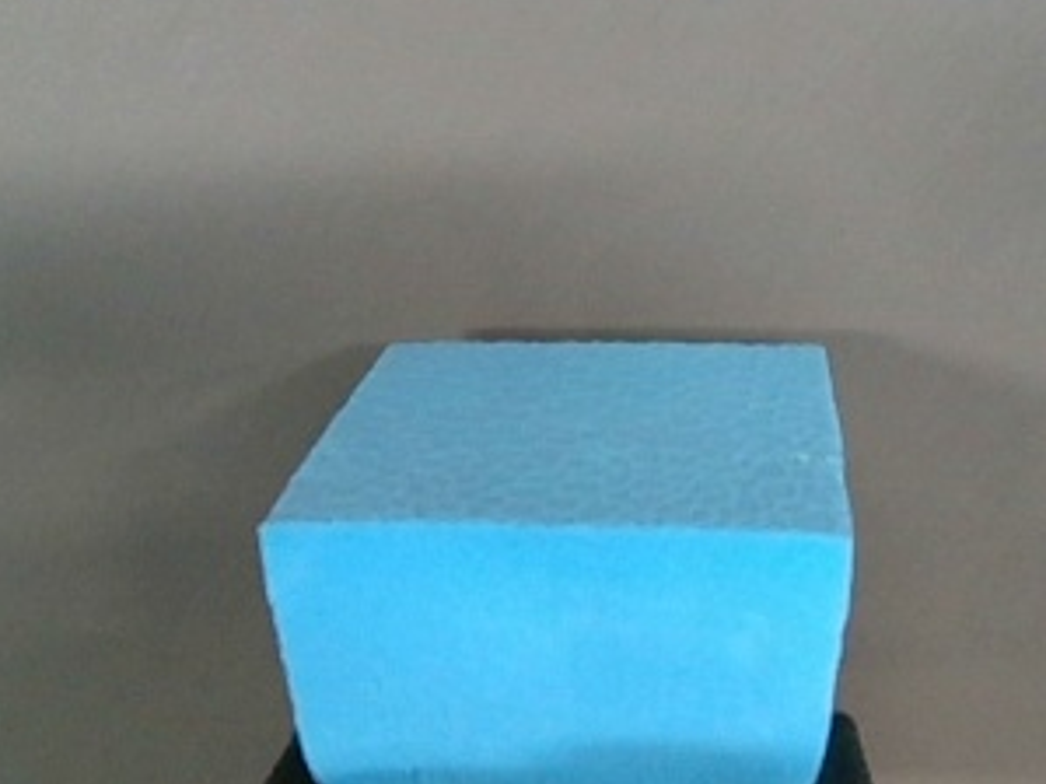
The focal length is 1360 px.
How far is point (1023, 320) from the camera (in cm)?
20.0
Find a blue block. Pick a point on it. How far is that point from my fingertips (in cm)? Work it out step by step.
Where the fingertips would meet: at (577, 782), depth: about 16.4 cm
Blue block: at (561, 561), depth: about 12.2 cm
Forward = object depth - fingertip depth = 12.2 - 16.4 = -4.2 cm
Right of the fingertips: about 0.1 cm
Down from the fingertips: about -3.5 cm
Straight-line distance = sqrt(forward^2 + right^2 + down^2) = sqrt((-4.2)^2 + 0.1^2 + (-3.5)^2) = 5.5 cm
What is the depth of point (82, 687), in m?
0.22
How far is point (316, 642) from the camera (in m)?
0.13
